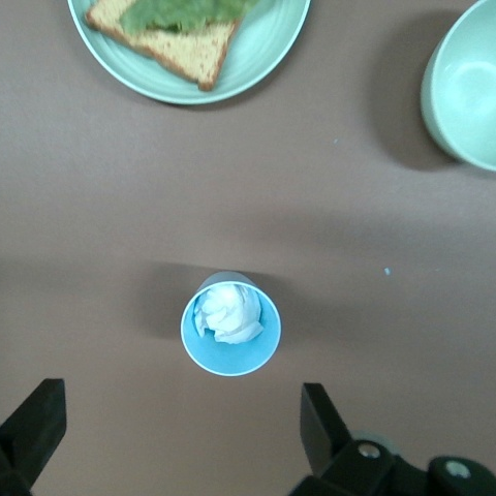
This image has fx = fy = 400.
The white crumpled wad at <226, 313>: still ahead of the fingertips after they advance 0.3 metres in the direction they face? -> No.
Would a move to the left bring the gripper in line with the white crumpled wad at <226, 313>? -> No.
